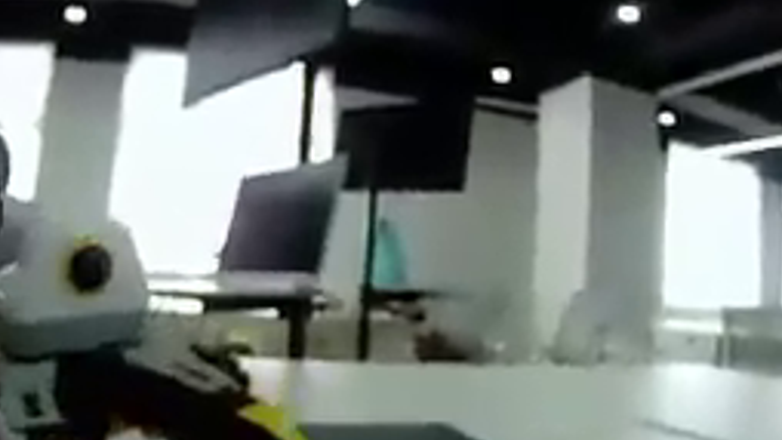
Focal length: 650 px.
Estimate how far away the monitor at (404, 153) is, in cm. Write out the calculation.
Physical span: about 31.7 cm
Edges: (404, 106), (404, 189)
Span in pixels = 189 - 106 = 83 px
Depth = focal length * physical span / span in pixels = 650 * 31.7 / 83 = 248.3 cm
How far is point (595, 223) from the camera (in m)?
4.656
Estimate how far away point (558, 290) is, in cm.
487.2
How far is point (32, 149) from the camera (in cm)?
433.9
